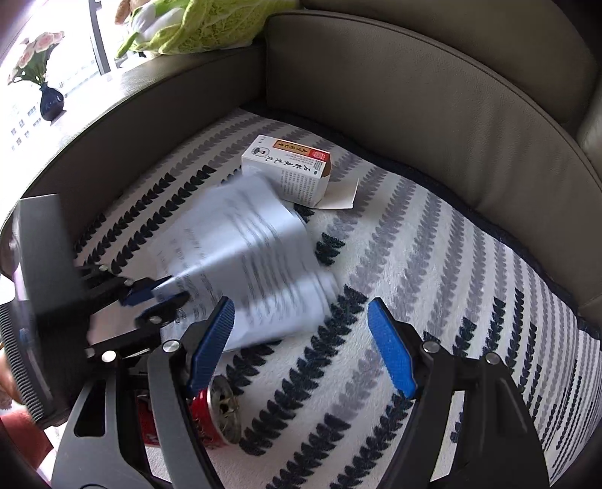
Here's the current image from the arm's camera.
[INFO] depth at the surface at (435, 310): 20.9 centimeters
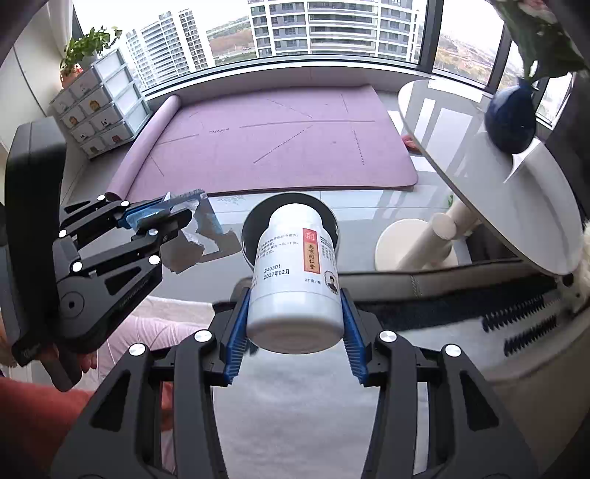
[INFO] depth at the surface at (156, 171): 106.2 centimeters
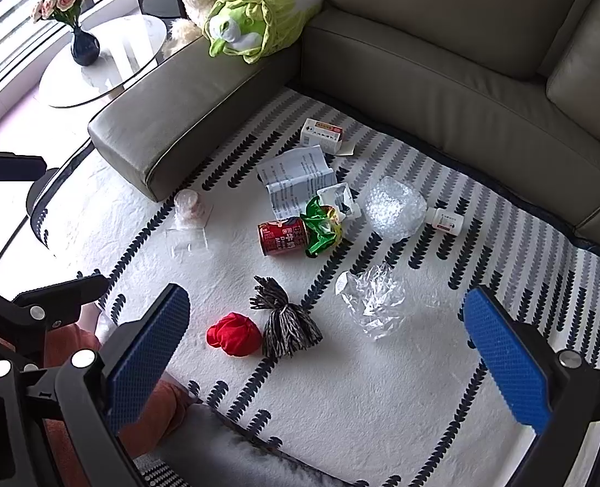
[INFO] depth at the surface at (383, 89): 76.5 centimeters
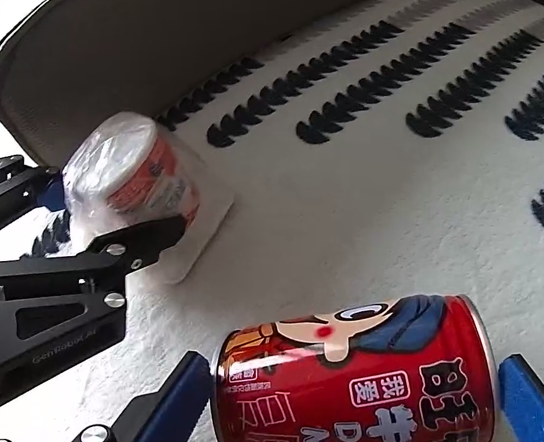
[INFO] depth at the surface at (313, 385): 10.5 centimeters
